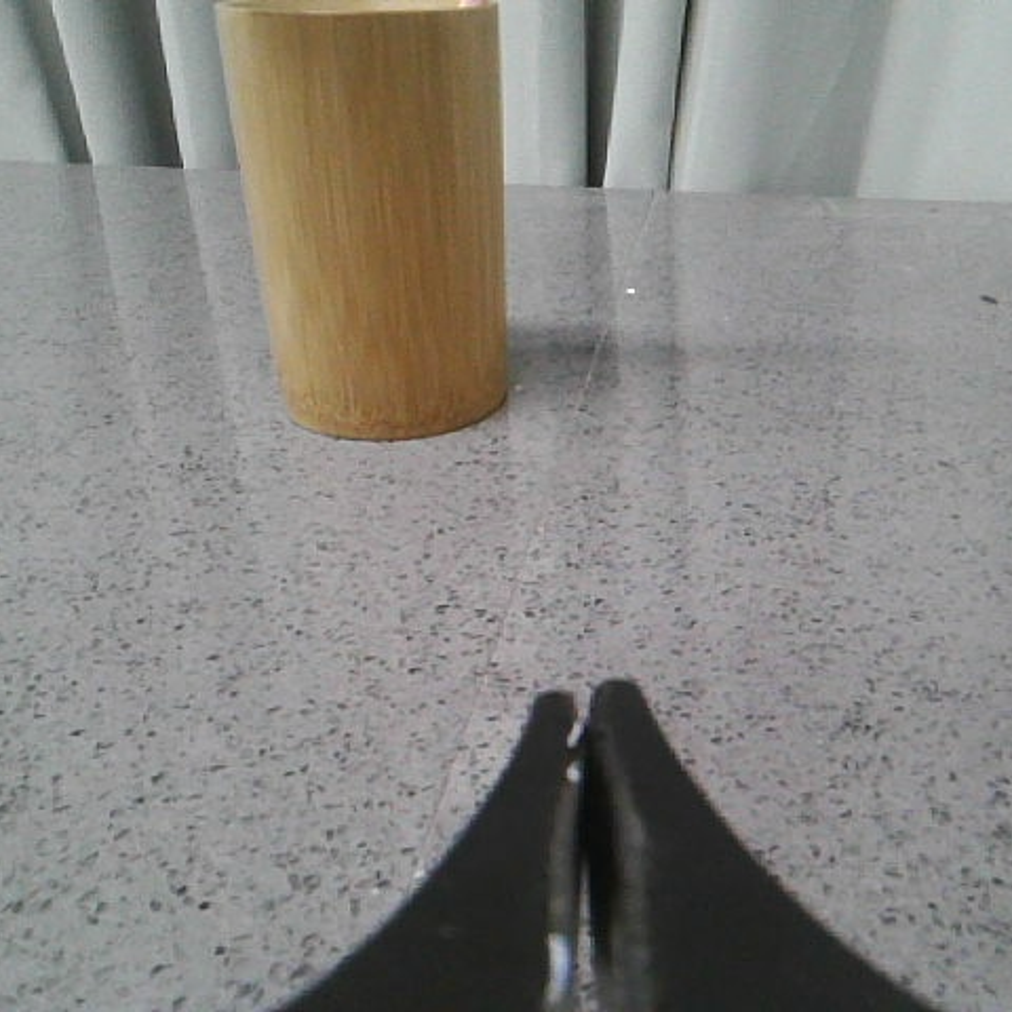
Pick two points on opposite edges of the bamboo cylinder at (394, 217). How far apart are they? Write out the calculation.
True size ≈ 7.8 cm
Opposite edges: (249, 222), (504, 215)
Size in the image = √((504 − 249)² + (222 − 215)²) = 255 px
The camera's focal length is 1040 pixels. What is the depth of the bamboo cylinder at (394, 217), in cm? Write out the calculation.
Depth = focal length × true size / size in the image = 1040 × 7.8 / 255 = 31.8 cm
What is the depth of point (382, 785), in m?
0.206
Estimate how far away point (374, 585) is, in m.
0.267
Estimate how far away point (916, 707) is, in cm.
22.7
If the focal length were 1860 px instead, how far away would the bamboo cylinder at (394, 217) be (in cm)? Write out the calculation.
Depth = focal length × true size / size in the image = 1860 × 7.8 / 255 = 56.9 cm
